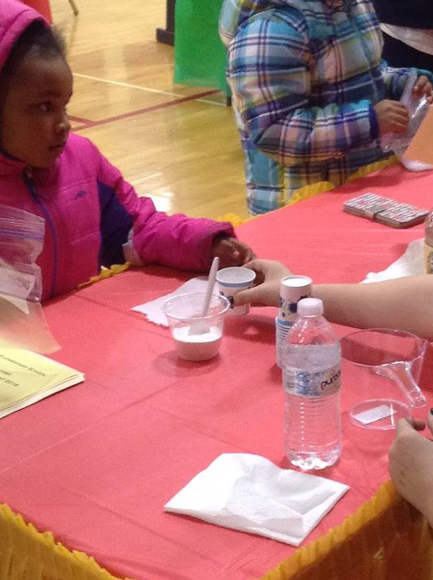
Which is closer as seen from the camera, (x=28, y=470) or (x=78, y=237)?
(x=28, y=470)

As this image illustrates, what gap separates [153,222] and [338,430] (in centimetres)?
74

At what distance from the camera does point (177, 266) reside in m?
2.05

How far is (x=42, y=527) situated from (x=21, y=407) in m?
0.30

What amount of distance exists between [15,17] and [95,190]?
0.38 metres

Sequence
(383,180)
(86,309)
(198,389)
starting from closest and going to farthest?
1. (198,389)
2. (86,309)
3. (383,180)

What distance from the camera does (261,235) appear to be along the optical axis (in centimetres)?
222

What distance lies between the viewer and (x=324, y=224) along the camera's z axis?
88.9 inches

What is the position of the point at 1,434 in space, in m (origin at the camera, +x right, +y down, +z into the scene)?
(-0.28, 0.19, 1.54)

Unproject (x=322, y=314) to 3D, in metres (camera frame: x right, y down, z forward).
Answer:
(0.15, 0.03, 1.66)

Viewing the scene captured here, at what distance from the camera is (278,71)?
2391 mm

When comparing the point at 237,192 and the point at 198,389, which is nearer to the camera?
the point at 198,389

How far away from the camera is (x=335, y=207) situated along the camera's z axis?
235 cm

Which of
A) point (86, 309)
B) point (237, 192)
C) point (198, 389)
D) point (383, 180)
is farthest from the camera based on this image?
point (237, 192)

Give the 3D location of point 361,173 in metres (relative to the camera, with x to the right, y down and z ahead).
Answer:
(0.32, -0.26, 2.52)

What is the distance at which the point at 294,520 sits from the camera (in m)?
1.31

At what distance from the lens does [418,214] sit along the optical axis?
2.25 m

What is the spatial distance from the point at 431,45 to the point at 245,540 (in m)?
1.95

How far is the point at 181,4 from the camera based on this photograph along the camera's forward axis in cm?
569

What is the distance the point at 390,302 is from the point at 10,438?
24.2 inches

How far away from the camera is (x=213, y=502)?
1337 millimetres

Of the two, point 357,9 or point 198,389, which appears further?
point 357,9

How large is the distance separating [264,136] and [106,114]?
11.0ft
